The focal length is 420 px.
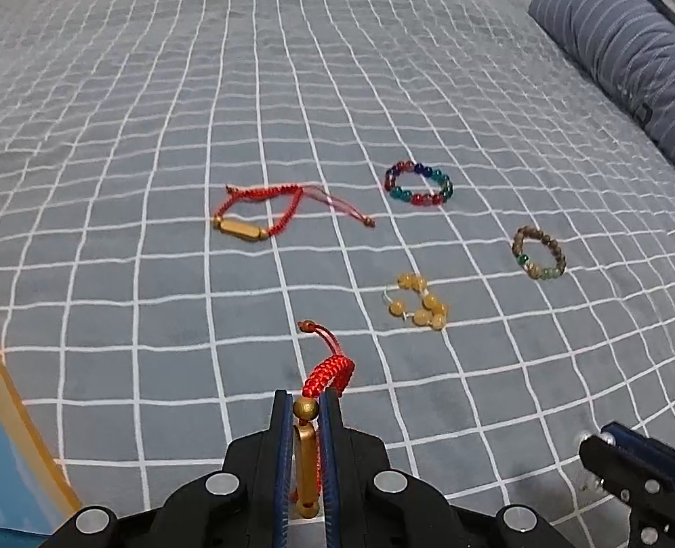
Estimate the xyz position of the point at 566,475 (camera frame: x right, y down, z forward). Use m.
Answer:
(0.152, 0.125, 0.217)

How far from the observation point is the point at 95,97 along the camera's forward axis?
43.9cm

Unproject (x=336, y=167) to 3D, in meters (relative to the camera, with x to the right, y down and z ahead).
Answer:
(0.000, -0.098, 0.375)

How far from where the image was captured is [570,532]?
0.622 ft

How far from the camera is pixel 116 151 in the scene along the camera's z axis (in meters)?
0.360

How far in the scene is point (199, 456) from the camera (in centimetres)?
19.7

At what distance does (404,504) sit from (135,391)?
0.646ft

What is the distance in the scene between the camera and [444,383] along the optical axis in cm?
24.8

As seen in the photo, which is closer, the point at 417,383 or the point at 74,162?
the point at 417,383

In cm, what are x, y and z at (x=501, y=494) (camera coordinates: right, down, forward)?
(10.0, 12.7, 20.7)

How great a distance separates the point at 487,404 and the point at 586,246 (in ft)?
0.730

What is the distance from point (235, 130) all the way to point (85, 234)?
0.188 m

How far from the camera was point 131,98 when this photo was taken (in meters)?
0.437

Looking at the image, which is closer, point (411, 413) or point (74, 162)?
point (411, 413)

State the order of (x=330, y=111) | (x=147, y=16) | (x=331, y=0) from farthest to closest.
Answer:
(x=331, y=0) > (x=147, y=16) > (x=330, y=111)

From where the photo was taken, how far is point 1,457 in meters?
0.111

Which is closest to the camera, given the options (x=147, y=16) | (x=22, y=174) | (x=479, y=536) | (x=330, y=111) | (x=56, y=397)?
(x=479, y=536)

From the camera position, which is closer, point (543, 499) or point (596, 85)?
point (543, 499)

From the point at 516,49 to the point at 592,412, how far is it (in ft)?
2.771

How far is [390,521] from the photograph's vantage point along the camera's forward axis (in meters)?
0.066

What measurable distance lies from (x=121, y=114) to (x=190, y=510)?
0.475 metres

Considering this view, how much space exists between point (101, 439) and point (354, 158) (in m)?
0.321

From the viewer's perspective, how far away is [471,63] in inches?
26.26
